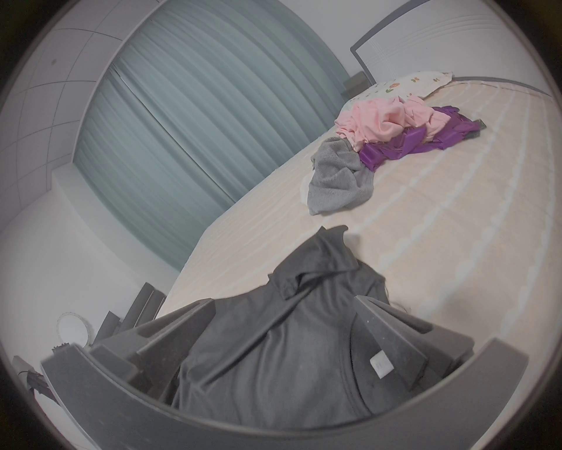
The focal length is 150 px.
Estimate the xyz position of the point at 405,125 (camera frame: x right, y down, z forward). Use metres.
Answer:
(0.272, -0.217, 0.232)

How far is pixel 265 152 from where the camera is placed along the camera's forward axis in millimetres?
1345

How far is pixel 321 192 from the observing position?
30.9 cm

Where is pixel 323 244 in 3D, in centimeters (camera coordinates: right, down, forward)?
(5.5, 2.4, 19.1)

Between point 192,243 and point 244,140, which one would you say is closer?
point 244,140

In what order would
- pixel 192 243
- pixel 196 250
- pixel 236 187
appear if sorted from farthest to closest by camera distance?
pixel 192 243
pixel 236 187
pixel 196 250

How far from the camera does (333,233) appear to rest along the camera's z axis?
187mm

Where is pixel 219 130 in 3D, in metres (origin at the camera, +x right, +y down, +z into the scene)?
(-0.561, -0.876, 1.206)

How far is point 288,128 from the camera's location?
1.24 meters

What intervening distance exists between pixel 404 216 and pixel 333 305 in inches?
6.34

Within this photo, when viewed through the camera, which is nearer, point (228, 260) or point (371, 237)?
point (371, 237)

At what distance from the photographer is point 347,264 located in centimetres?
17.3

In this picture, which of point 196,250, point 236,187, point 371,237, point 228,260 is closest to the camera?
point 371,237

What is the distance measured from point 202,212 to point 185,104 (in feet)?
3.78

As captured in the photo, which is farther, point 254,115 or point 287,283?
point 254,115

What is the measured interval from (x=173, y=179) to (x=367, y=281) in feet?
6.10

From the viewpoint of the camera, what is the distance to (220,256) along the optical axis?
0.56 m

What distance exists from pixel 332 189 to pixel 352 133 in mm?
153

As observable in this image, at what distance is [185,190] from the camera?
58.04 inches

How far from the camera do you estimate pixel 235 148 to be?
1.31 m

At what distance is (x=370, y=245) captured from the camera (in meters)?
0.19

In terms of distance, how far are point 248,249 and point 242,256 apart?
26 mm

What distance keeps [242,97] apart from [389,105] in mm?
1339
